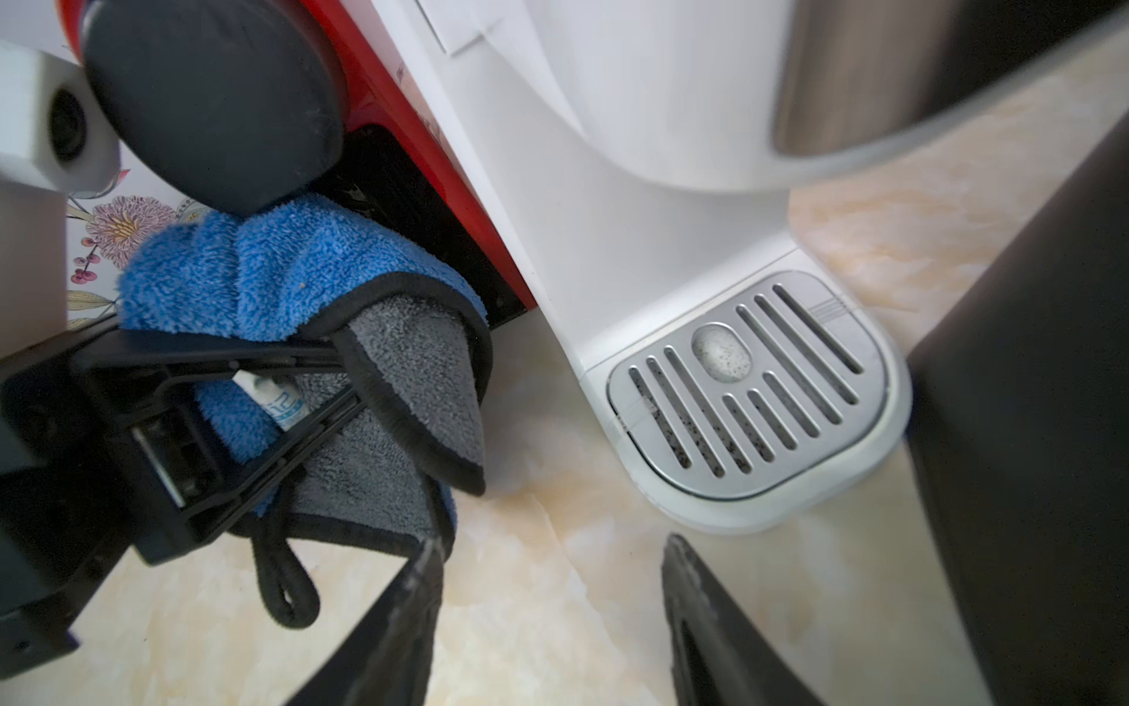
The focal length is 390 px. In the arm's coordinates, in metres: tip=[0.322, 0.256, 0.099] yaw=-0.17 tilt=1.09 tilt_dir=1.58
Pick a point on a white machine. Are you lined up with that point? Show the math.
White machine: at (700, 287)
Spot straight below the gripper: (623, 590)
Gap right in the picture ≈ 0.053 m
Gap up in the picture ≈ 0.112 m
Picture right, in the arm's axes = (cos(yaw), sin(yaw)) = (cos(-0.17), sin(-0.17)) = (0.986, -0.169)
Picture up, in the arm's axes = (-sin(yaw), cos(yaw)) = (0.169, 0.986)
Move = gap right · picture right + gap up · picture up = 0.053 · (0.986, -0.169) + 0.112 · (0.169, 0.986) = (0.071, 0.101) m
Target = tip + move = (0.322, 0.256) + (0.071, 0.101) = (0.393, 0.357) m
Distance to move = √(0.071² + 0.101²) = 0.123 m
Lined up (within 0.02 m)? 0.123 ≥ 0.02, so no
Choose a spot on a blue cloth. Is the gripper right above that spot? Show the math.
Blue cloth: at (225, 275)
Spot straight below the gripper: (623, 590)
Gap right in the picture ≈ -0.091 m
Gap up in the picture ≈ 0.071 m
Picture right, in the arm's axes = (cos(yaw), sin(yaw)) = (cos(-0.17), sin(-0.17)) = (0.986, -0.169)
Picture up, in the arm's axes = (-sin(yaw), cos(yaw)) = (0.169, 0.986)
Move = gap right · picture right + gap up · picture up = -0.091 · (0.986, -0.169) + 0.071 · (0.169, 0.986) = (-0.078, 0.085) m
Target = tip + move = (0.322, 0.256) + (-0.078, 0.085) = (0.244, 0.341) m
Distance to move = √((-0.078)² + 0.085²) = 0.115 m
Lined up (within 0.02 m)? 0.115 ≥ 0.02, so no
